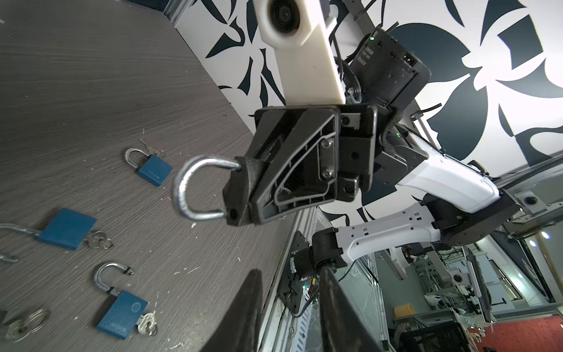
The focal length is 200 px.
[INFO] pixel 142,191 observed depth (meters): 0.32
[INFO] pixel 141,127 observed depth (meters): 0.37
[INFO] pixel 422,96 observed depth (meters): 0.57
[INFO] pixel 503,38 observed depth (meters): 0.48
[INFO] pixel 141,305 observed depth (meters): 0.25
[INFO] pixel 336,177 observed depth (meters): 0.15
